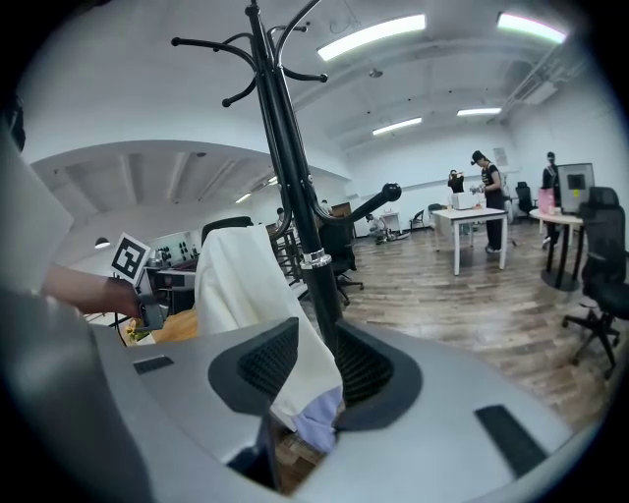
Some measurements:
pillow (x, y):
can't see any pillow
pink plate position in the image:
not in view
